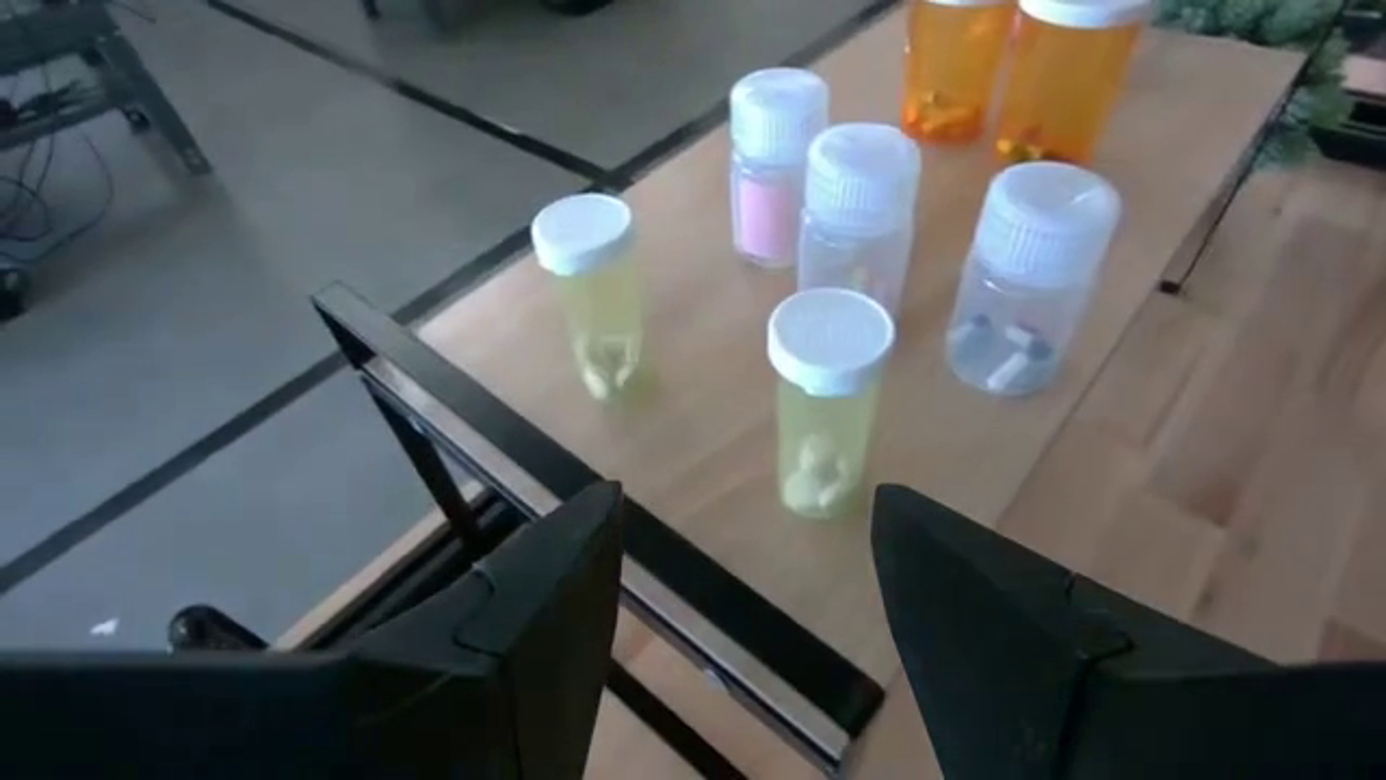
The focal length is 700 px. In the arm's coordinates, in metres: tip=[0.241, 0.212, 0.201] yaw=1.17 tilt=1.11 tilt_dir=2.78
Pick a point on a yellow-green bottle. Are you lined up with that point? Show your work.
Yellow-green bottle: at (585, 226)
Spot straight below the gripper: (768, 627)
Error right in the picture ≈ -0.040 m
Error up in the picture ≈ 0.097 m
Picture right, in the arm's axes = (cos(yaw), sin(yaw)) = (cos(1.17), sin(1.17)) = (0.390, 0.921)
Picture up, in the arm's axes = (-sin(yaw), cos(yaw)) = (-0.921, 0.390)
Move = error right × picture right + error up × picture up = -0.040 × (0.390, 0.921) + 0.097 × (-0.921, 0.390) = (-0.105, 0.001) m
Target = tip + move = (0.241, 0.212) + (-0.105, 0.001) = (0.136, 0.213) m
Length of the move = √((-0.105)² + 0.001²) = 0.105 m
Lined up (within 0.02 m)? 0.105 ≥ 0.02, so no
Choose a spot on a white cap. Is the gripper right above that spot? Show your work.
White cap: at (830, 328)
Spot straight below the gripper: (768, 627)
Error right in the picture ≈ 0.018 m
Error up in the picture ≈ 0.052 m
Picture right, in the arm's axes = (cos(yaw), sin(yaw)) = (cos(1.17), sin(1.17)) = (0.390, 0.921)
Picture up, in the arm's axes = (-sin(yaw), cos(yaw)) = (-0.921, 0.390)
Move = error right × picture right + error up × picture up = 0.018 × (0.390, 0.921) + 0.052 × (-0.921, 0.390) = (-0.041, 0.037) m
Target = tip + move = (0.241, 0.212) + (-0.041, 0.037) = (0.200, 0.249) m
Length of the move = √((-0.041)² + 0.037²) = 0.055 m
Lined up (within 0.02 m)? 0.055 ≥ 0.02, so no
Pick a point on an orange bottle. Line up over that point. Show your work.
Orange bottle: at (936, 57)
Spot straight below the gripper: (768, 627)
Error right in the picture ≈ 0.086 m
Error up in the picture ≈ 0.234 m
Picture right, in the arm's axes = (cos(yaw), sin(yaw)) = (cos(1.17), sin(1.17)) = (0.390, 0.921)
Picture up, in the arm's axes = (-sin(yaw), cos(yaw)) = (-0.921, 0.390)
Move = error right × picture right + error up × picture up = 0.086 × (0.390, 0.921) + 0.234 × (-0.921, 0.390) = (-0.182, 0.170) m
Target = tip + move = (0.241, 0.212) + (-0.182, 0.170) = (0.059, 0.382) m
Length of the move = √((-0.182)² + 0.170²) = 0.249 m
Lined up to begin with (within 0.02 m)? 0.249 ≥ 0.02, so no
